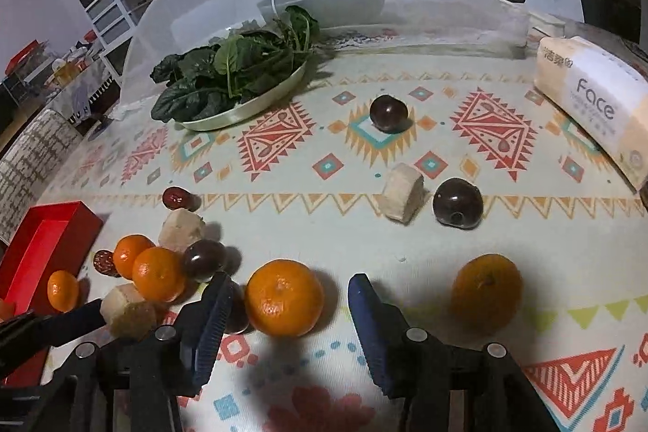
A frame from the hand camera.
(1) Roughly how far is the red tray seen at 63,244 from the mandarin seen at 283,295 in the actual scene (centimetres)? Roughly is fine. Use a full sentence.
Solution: The distance of the red tray seen at 63,244 from the mandarin seen at 283,295 is about 23 cm.
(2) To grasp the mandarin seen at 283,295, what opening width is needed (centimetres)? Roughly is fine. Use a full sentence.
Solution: The mandarin seen at 283,295 has a width of 3 cm.
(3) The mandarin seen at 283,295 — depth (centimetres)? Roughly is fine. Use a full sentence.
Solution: The z-distance from the camera to the mandarin seen at 283,295 is 11 cm.
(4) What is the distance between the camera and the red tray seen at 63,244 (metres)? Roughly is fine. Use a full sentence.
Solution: Looking through the camera, the red tray seen at 63,244 is about 0.21 m away.
